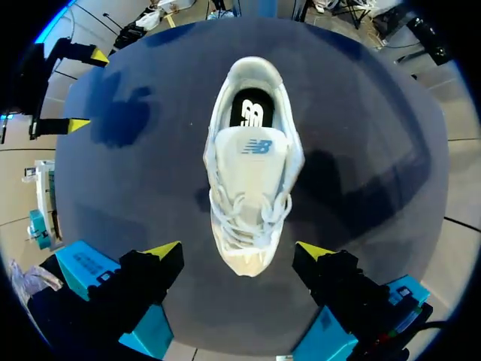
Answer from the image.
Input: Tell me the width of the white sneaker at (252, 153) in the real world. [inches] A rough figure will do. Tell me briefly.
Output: A grasp on the white sneaker at (252, 153) requires a jaw opening of about 4 inches.
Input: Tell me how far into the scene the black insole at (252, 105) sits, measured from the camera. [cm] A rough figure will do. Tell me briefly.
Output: The z-distance from the camera to the black insole at (252, 105) is 20 centimeters.
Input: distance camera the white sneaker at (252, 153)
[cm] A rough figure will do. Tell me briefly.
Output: In this image, the depth of the white sneaker at (252, 153) is roughly 14 centimeters.
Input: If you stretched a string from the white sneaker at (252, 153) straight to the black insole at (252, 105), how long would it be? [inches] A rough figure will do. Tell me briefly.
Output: Going straight from the white sneaker at (252, 153) to the black insole at (252, 105) covers 4 inches.
